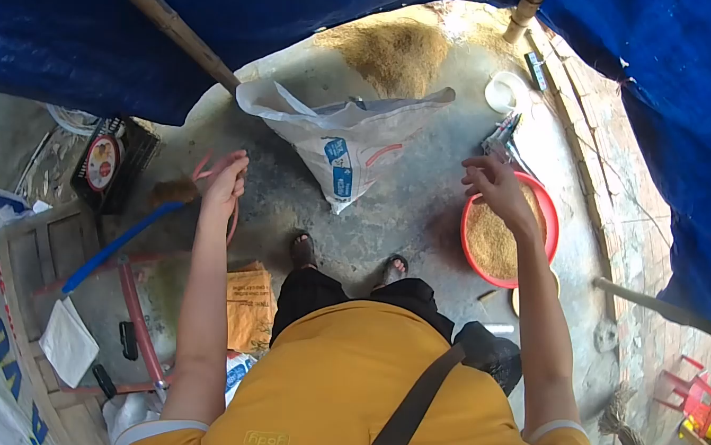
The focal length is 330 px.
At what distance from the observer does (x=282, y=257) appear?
1298 mm

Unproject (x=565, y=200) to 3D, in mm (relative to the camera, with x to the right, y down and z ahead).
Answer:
(1002, -120, 1323)

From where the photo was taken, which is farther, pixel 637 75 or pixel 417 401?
pixel 637 75

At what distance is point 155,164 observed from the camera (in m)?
1.30

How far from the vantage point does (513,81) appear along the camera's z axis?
1.30m

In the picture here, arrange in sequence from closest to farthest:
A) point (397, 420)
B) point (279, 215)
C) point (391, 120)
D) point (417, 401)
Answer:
point (397, 420) → point (417, 401) → point (391, 120) → point (279, 215)

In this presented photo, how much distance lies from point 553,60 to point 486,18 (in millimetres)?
391

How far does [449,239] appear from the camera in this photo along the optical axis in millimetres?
1319

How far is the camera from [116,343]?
0.69m

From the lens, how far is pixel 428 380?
0.26 meters

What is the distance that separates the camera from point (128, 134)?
1.14 m

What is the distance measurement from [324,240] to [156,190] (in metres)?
0.83

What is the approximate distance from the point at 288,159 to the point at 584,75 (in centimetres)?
159.2

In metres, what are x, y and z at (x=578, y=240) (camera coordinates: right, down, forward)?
(1.088, 0.073, 1.321)

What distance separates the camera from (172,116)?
1.10m

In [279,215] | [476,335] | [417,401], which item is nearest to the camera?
[417,401]

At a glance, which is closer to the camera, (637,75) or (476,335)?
(476,335)

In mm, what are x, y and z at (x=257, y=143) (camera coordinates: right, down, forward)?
(-416, -340, 1313)

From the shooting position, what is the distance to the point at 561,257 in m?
1.31

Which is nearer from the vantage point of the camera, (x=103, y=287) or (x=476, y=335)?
(x=476, y=335)

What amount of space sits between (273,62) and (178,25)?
0.60 meters

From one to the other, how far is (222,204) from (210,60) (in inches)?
32.55

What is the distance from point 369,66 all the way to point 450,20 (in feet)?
1.65
